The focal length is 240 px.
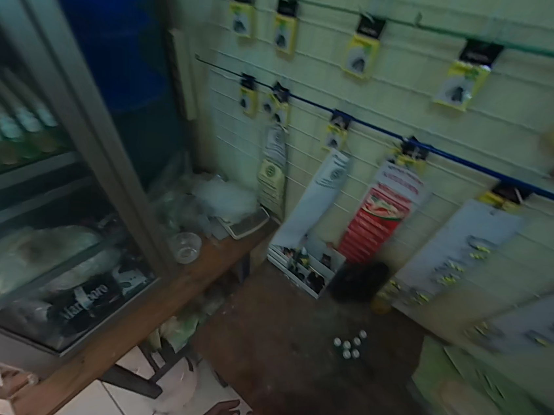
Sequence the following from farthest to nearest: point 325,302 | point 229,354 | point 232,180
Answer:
point 232,180 > point 325,302 > point 229,354

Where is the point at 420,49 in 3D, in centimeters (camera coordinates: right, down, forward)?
(23.4, -25.9, 39.7)

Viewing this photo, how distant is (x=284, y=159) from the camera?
2.400 feet

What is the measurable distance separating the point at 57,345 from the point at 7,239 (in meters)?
0.284

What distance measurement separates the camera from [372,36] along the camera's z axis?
0.428 meters

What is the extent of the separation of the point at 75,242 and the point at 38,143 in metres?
0.328

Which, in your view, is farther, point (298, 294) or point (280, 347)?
point (298, 294)

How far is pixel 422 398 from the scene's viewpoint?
65.7 centimetres

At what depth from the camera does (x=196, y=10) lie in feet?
2.095

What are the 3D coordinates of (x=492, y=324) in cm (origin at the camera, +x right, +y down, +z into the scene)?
(54.8, 29.9, 61.8)

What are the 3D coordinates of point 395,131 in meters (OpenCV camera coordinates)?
(0.238, -0.152, 0.486)

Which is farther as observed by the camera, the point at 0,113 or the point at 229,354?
the point at 229,354

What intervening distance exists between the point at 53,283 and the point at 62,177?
10.04 inches

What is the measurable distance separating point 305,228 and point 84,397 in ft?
4.193

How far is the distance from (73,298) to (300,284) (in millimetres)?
618

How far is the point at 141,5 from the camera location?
1.580 ft

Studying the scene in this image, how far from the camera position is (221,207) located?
84.4 centimetres

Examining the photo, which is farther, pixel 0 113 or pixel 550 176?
pixel 550 176

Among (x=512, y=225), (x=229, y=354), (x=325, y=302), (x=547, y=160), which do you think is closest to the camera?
(x=547, y=160)

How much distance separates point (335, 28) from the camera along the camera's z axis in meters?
0.466

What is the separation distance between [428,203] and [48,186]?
88.1cm

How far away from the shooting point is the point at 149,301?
2.100 feet

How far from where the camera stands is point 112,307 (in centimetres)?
61.0
